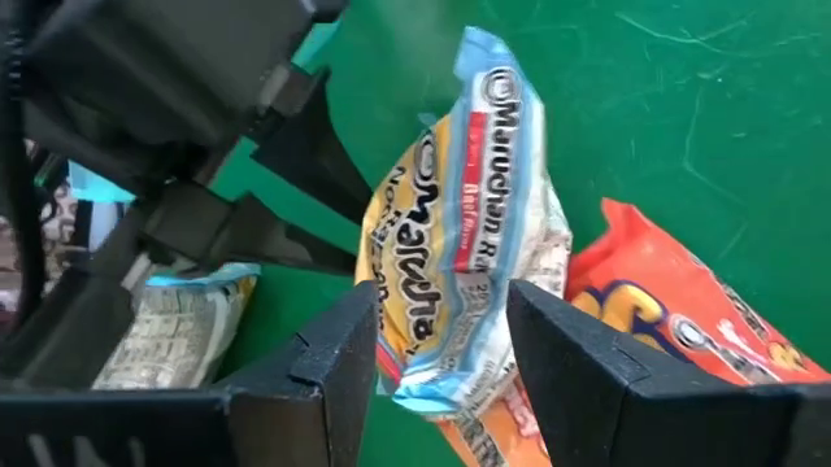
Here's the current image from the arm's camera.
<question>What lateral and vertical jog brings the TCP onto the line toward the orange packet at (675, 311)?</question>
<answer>right 6.6 cm, down 0.9 cm</answer>
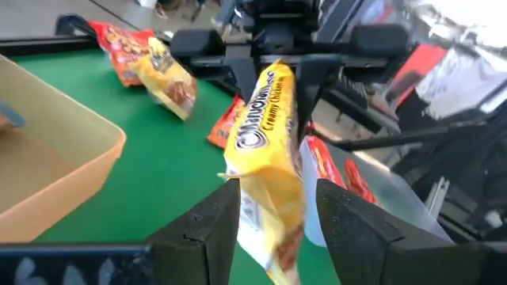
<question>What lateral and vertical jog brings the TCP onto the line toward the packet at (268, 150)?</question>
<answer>left 0.4 cm, up 1.4 cm</answer>
